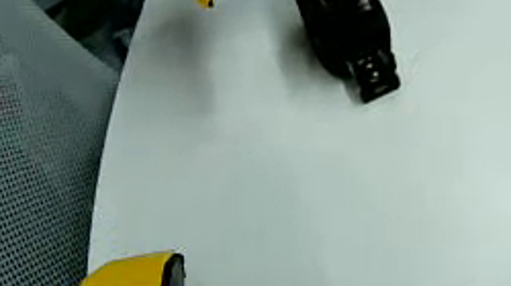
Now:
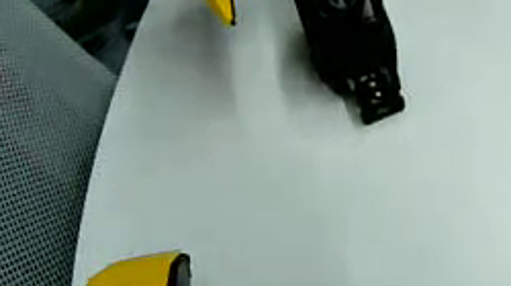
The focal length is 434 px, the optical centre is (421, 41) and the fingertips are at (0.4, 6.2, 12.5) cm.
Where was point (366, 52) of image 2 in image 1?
[363, 36]
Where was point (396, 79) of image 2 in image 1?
[391, 59]
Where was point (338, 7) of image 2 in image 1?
out of view
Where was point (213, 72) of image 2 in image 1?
[214, 67]
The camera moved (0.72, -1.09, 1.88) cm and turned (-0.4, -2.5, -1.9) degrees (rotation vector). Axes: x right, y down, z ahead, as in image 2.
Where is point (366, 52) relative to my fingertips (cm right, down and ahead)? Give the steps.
In image 1: (363, 36)
Lens distortion: small
With the camera's turn undone = (363, 36) rotated by (0.4, 2.5, 1.9) degrees = (382, 31)
Shift in y = 31 − 52 = -21 px
Pixels from centre = 31 − 41 = -10 px
Depth = (focal length × move down − pixels from centre × move ahead) ÷ shift = (434 × (-1.09) − (-10) × 1.88) ÷ (-21) = (-473.06 − (-18.8)) ÷ (-21) = -454.26 ÷ (-21) = 21.6 cm
Right of the camera = (x − centre x) × depth ÷ focal length = (366 − 421) × 21.6 ÷ 434 = -2.7 cm
Down from the camera = (y − centre y) × depth ÷ focal length = (52 − 41) × 21.6 ÷ 434 = 0.5 cm
Offset = (right, down, depth) − fingertips = (-2.7, 0.5, 21.6) − (0.4, 6.2, 12.5) = (-3.1, -5.7, 9.1) cm
Would the fingertips close on that exact spot? no
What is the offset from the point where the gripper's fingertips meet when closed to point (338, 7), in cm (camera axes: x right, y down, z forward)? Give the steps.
In image 1: out of view, so can't triangulate
Depth ≈ 21.6 cm
Right of the camera = (x − centre x) × depth ÷ focal length = (338 − 421) × 21.6 ÷ 434 = -4.1 cm
Down from the camera = (y − centre y) × depth ÷ focal length = (7 − 41) × 21.6 ÷ 434 = -1.7 cm
Offset = (right, down, depth) − fingertips = (-4.1, -1.7, 21.6) − (0.4, 6.2, 12.5) = (-4.5, -7.9, 9.1) cm
Would the fingertips close on that exact spot? no
